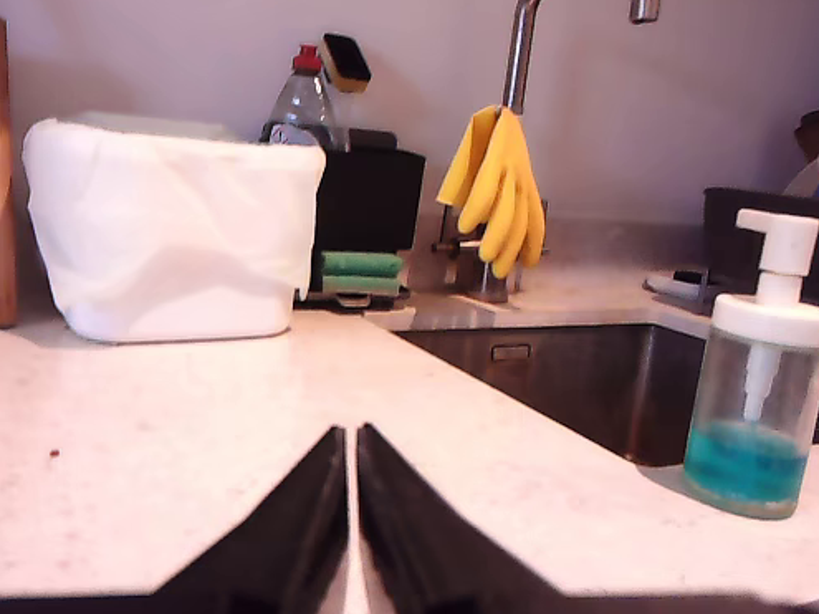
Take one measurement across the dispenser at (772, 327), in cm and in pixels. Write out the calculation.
Physical size ≈ 16.6 cm
Edge pixels: (736, 514), (794, 215)
Apparent size = √((794 - 736)² + (514 - 215)²) = 305 px
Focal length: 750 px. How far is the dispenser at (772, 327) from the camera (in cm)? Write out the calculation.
Distance from the camera = focal length × physical size / apparent size = 750 × 16.6 / 305 = 40.8 cm
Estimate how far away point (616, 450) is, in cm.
100.7
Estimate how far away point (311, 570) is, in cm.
8.8
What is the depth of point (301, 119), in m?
0.87
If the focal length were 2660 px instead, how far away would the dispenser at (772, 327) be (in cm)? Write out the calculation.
Distance from the camera = focal length × physical size / apparent size = 2660 × 16.6 / 305 = 144.8 cm
